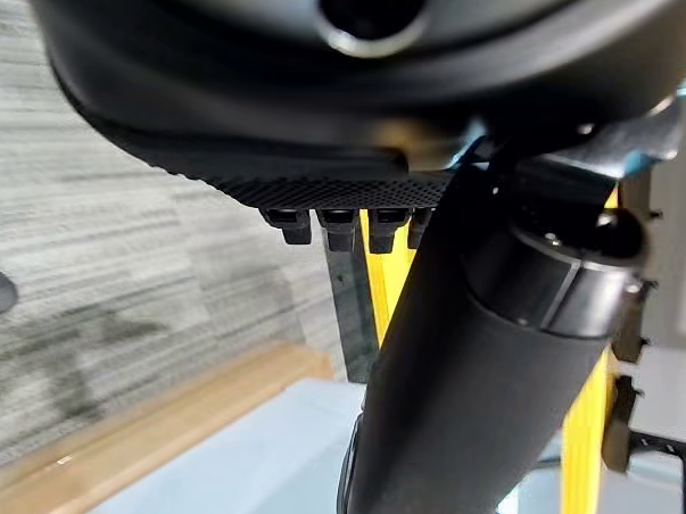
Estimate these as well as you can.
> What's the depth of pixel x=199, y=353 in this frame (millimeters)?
~655 millimeters
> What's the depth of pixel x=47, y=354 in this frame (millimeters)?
~509 millimeters
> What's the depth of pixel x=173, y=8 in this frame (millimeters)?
~44 millimeters
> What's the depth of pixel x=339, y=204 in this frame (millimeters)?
~98 millimeters
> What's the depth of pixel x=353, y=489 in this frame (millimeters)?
~89 millimeters
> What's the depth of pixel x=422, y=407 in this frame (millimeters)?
~68 millimeters
